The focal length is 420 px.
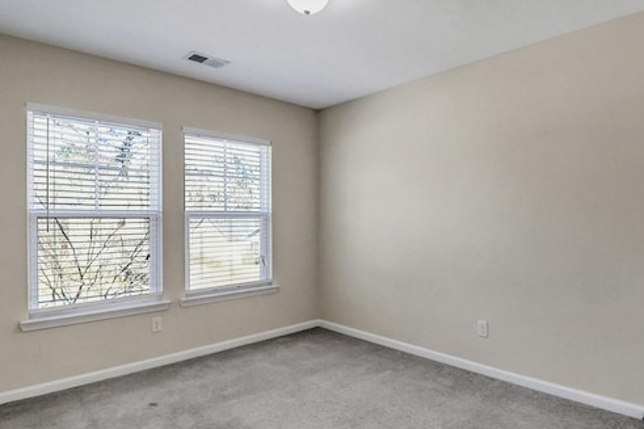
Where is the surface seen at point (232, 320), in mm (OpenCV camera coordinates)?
(-839, 1015, 4109)

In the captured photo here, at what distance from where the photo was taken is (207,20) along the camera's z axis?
2743 mm

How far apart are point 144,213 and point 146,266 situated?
0.45 metres

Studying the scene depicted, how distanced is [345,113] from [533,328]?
2750 millimetres

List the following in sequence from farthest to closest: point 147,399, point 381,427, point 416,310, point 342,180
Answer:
point 342,180 > point 416,310 > point 147,399 > point 381,427

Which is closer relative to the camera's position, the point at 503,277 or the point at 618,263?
the point at 618,263

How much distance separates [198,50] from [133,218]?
1.42 meters

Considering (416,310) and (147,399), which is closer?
(147,399)

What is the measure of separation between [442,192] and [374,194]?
31.4 inches

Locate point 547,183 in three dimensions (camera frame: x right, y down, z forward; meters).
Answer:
(1.59, -0.22, 2.86)

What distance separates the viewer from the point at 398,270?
3936 millimetres

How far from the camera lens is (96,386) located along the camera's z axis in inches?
126

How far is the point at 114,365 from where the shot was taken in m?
3.42

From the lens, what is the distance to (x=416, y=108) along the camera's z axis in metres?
3.75

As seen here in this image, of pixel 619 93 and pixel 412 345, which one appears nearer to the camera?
pixel 619 93

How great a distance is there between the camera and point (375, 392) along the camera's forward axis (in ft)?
9.68

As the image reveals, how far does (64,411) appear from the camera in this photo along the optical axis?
281 cm

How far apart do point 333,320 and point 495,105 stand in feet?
9.02

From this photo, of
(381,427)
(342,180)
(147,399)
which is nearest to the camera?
(381,427)

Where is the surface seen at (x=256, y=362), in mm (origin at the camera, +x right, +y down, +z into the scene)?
(-548, 1262, 3642)

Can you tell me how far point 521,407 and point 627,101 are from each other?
80.3 inches

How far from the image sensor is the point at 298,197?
4.66 m

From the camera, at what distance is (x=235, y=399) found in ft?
9.57
